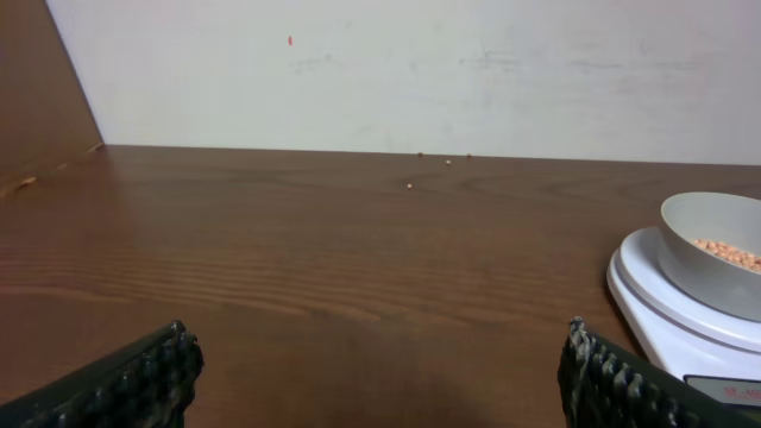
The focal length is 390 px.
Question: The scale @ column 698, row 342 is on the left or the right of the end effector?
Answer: right

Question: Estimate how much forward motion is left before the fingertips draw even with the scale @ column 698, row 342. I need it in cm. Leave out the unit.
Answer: 12.9

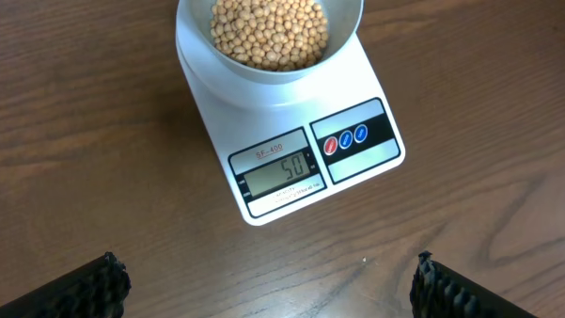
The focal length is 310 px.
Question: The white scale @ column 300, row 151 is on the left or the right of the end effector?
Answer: right

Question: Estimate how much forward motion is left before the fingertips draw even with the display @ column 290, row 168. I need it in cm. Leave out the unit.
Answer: 15.5

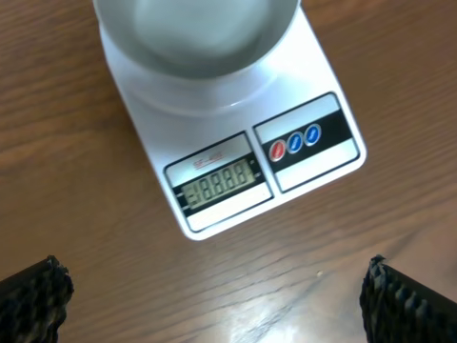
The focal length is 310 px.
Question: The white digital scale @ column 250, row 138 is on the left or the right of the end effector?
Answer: right

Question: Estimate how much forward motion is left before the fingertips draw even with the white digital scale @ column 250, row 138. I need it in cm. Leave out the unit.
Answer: 14.7

